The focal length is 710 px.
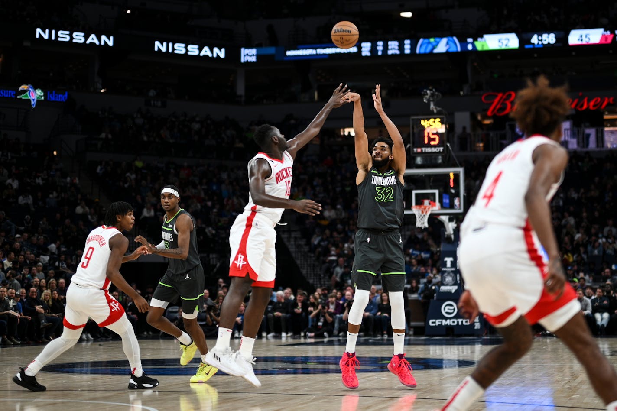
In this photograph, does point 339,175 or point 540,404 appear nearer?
point 540,404

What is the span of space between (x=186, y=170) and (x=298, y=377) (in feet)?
72.7

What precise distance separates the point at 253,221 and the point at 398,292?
77.0 inches

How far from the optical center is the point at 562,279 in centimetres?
353

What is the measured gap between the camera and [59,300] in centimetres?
1673

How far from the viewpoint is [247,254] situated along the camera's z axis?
20.7 ft

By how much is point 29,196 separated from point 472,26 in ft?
72.0

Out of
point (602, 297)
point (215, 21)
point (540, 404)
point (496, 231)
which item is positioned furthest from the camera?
point (215, 21)

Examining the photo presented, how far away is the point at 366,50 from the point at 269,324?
18077 mm

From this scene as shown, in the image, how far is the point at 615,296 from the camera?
1764 centimetres

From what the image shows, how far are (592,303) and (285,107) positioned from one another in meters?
20.1

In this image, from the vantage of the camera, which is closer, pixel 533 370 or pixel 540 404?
pixel 540 404

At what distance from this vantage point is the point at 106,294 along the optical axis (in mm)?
6898

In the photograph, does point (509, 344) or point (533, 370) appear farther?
point (533, 370)

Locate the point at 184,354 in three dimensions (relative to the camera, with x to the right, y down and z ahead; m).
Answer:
(-1.53, 1.83, 8.77)

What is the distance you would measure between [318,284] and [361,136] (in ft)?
58.7

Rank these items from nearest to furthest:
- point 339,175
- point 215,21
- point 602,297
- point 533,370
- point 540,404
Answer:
point 540,404 → point 533,370 → point 602,297 → point 339,175 → point 215,21

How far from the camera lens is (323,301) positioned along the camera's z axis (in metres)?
19.7

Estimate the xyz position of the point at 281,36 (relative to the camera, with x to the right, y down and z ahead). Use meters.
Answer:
(-1.38, -8.63, 36.38)

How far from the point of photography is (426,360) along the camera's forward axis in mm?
10141

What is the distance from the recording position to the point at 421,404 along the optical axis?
224 inches

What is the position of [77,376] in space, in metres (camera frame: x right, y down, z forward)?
(-2.64, 1.95, 8.15)

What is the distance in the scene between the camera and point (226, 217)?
26891 millimetres
